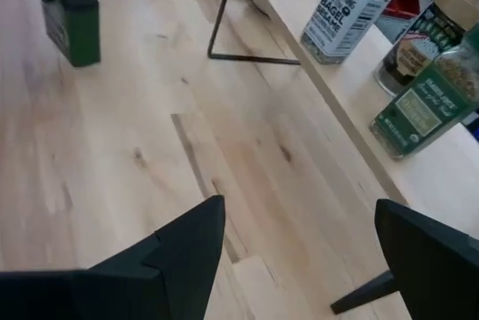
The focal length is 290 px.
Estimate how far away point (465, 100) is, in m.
0.200
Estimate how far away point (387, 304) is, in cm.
34.0
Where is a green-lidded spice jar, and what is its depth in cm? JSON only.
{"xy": [464, 79], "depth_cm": 19.6}
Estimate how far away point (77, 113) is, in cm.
31.1
